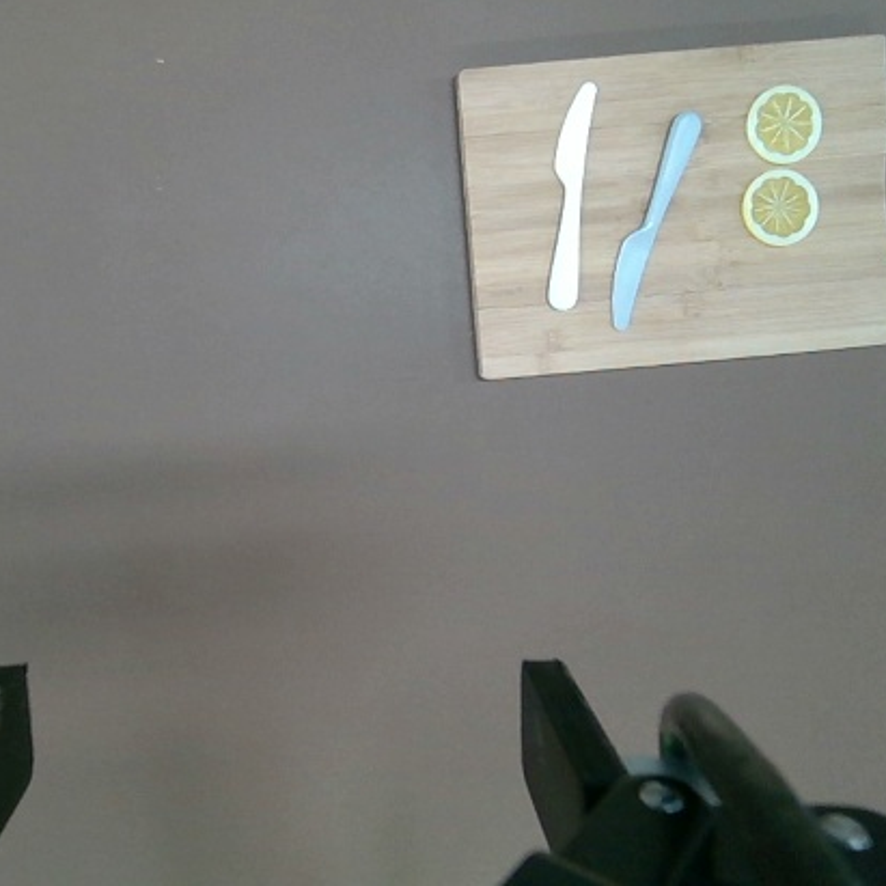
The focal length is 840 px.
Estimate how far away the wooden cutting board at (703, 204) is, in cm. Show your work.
Physical span ≈ 33.3 cm
Edge pixels: (469, 224), (885, 190)
Apparent span = sqrt((885 - 469)^2 + (224 - 190)^2) = 417 px
Distance = focal length * physical span / apparent span = 840 * 33.3 / 417 = 67.1 cm
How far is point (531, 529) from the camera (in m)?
0.674
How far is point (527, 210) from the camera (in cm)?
64.6
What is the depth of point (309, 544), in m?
0.674
